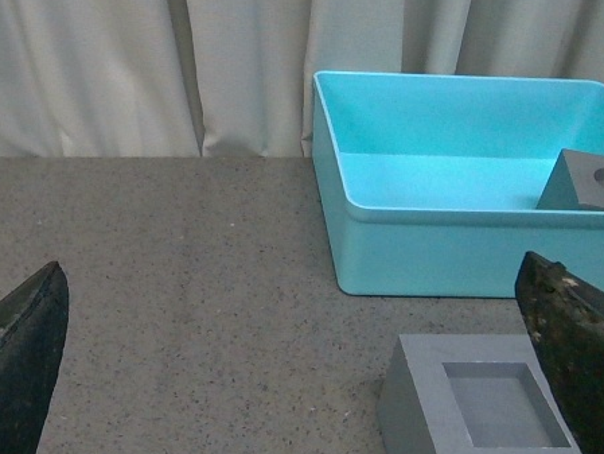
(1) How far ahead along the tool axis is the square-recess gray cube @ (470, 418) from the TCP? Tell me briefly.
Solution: Looks like 10.6 centimetres.
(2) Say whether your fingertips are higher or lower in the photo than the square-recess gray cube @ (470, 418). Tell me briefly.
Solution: In the photo, the fingertips appear higher than the square-recess gray cube @ (470, 418).
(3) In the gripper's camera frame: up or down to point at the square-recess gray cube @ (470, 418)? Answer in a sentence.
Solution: Go down to aim at the square-recess gray cube @ (470, 418).
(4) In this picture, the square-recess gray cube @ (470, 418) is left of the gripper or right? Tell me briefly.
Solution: Right, that's it.
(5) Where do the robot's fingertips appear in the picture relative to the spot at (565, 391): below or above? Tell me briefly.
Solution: In the picture, the robot's fingertips are above the spot at (565, 391).
